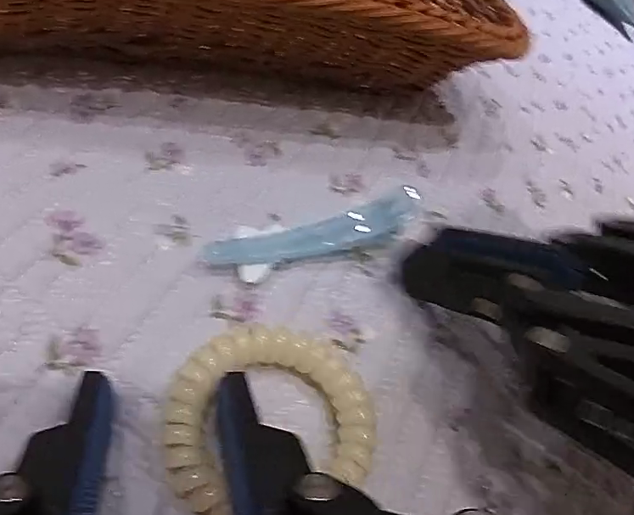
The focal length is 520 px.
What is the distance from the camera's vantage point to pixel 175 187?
0.162 m

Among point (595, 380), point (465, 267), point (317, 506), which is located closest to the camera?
point (317, 506)

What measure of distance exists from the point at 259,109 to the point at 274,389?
0.116 metres

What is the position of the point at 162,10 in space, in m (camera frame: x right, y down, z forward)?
(-0.049, -0.085, 0.160)

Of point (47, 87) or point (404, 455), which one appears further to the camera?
point (47, 87)

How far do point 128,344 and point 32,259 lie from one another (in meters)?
0.036

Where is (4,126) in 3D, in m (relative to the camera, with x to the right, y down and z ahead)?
(-0.100, -0.044, 0.146)

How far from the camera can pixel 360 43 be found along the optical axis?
0.195m

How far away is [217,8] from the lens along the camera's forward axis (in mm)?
163

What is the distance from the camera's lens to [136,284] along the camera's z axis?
0.441 feet

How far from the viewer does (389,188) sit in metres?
0.201

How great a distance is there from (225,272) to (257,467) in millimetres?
71

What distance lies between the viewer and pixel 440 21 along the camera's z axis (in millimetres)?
181

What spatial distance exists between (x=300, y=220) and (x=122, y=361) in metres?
0.079

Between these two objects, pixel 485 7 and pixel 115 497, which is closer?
pixel 115 497

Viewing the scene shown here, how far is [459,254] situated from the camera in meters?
0.156

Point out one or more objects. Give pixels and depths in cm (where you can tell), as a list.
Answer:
- light blue hair clip (314, 235): 17.2 cm
- brown wicker basket (179, 10): 16.2 cm
- cream spiral hair tie (337, 394)

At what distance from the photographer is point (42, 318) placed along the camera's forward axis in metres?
0.116
